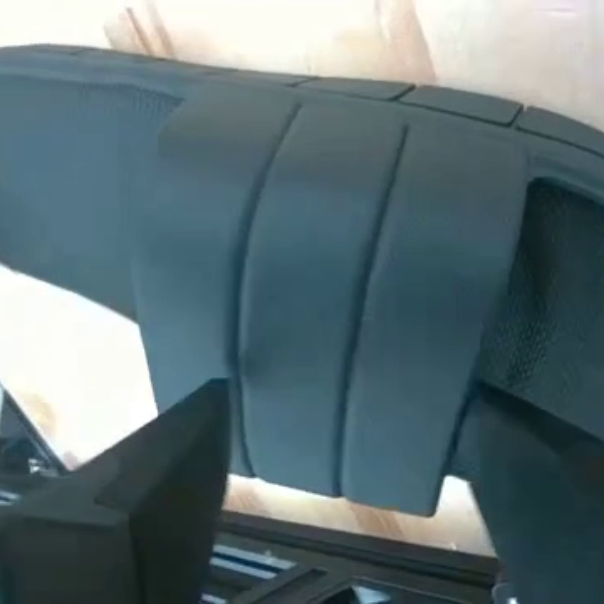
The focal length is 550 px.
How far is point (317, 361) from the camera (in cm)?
10.4
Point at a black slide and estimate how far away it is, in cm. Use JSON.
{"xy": [395, 250], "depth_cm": 9.2}
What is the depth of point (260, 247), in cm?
9.9
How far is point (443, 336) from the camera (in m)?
0.094
